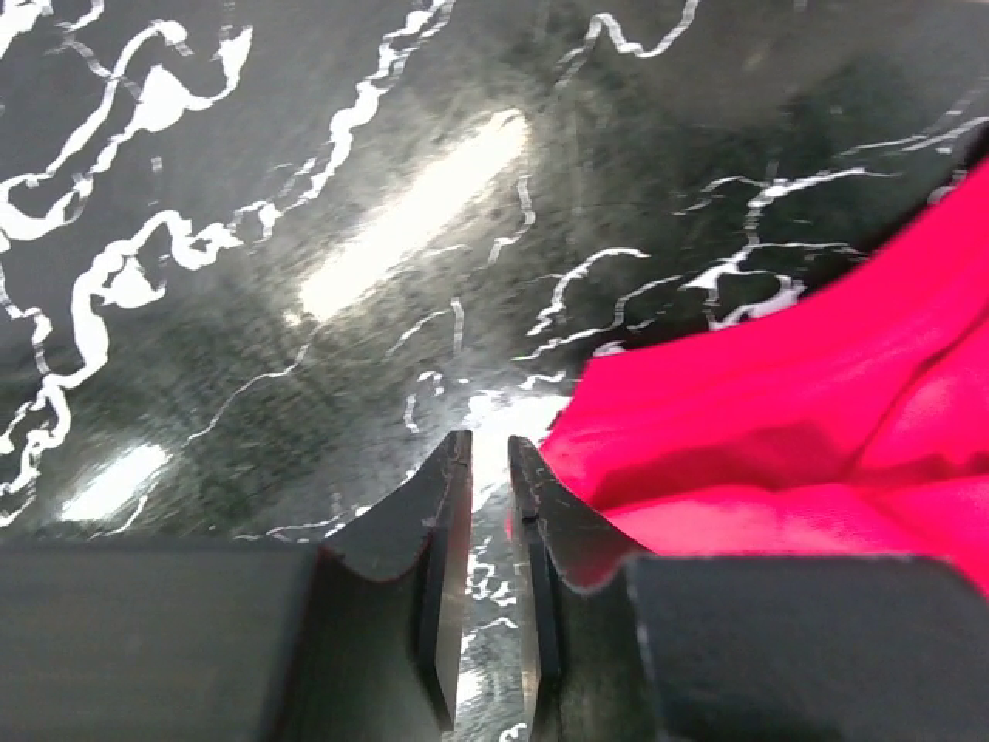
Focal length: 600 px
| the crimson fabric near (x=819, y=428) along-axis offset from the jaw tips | 0.014 m. |
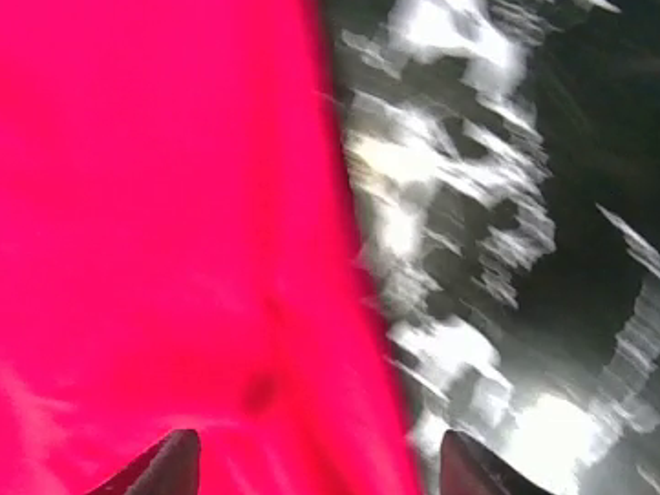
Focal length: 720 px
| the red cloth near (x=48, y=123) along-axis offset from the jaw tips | 0.114 m. |
